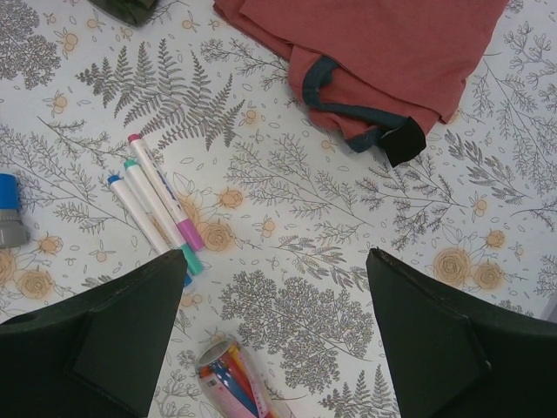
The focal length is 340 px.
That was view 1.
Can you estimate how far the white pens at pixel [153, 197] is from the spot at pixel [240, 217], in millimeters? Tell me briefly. approx 82 millimeters
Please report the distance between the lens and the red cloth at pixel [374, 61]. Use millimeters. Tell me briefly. Around 318 millimeters.
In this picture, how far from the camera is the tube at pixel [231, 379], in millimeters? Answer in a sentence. It's 284 millimeters away.
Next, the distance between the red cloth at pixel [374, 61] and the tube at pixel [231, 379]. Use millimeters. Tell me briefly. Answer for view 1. Just about 311 millimeters.
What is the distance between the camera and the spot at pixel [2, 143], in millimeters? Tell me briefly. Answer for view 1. 311 millimeters, roughly.
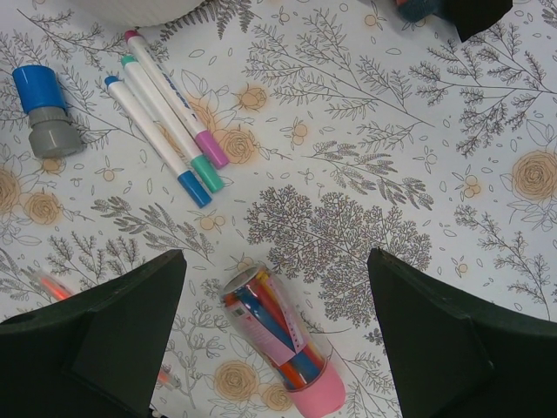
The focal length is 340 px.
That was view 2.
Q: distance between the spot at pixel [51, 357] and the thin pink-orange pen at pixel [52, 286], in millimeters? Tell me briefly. Approximately 271 millimeters.
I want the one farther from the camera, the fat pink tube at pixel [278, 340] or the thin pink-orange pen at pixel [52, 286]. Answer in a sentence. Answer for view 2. I think the thin pink-orange pen.
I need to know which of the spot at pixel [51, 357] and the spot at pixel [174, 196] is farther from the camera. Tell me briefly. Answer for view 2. The spot at pixel [174, 196], I'd say.
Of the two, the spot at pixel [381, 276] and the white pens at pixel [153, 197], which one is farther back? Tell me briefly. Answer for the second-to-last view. Probably the white pens at pixel [153, 197].
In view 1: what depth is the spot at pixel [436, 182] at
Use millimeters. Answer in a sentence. The spot at pixel [436, 182] sits about 346 millimeters away.
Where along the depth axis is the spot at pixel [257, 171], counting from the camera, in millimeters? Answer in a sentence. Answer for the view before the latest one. I'd estimate 331 millimeters.
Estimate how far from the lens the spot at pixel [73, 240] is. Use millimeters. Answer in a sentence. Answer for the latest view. That's 286 millimeters.
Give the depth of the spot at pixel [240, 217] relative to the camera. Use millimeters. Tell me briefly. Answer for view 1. Around 330 millimeters.
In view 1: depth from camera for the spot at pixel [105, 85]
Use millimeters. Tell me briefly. Roughly 320 millimeters.
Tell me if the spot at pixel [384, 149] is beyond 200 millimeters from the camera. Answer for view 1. Yep
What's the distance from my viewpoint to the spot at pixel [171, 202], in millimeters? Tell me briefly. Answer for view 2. Looks like 280 millimeters.
